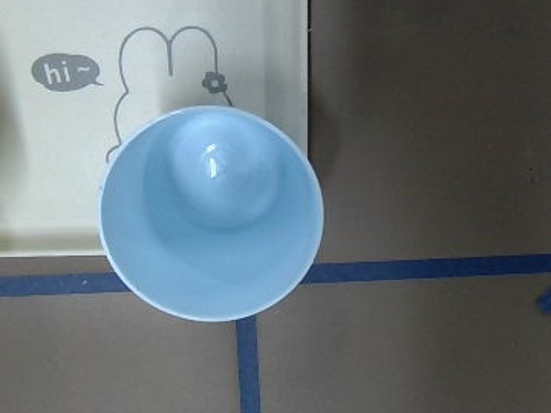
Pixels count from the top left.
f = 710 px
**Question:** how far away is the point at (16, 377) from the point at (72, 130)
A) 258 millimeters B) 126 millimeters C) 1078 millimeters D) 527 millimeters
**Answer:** B) 126 millimeters

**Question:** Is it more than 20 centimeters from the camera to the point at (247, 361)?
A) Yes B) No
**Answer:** A) Yes

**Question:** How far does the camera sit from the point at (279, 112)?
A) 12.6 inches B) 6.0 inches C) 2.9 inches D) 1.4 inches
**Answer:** A) 12.6 inches

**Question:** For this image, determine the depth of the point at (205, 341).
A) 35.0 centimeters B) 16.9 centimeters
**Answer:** A) 35.0 centimeters

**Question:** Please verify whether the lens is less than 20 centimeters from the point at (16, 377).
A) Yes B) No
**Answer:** B) No

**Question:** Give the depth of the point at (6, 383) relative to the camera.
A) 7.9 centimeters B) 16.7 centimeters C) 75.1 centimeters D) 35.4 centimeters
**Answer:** D) 35.4 centimeters

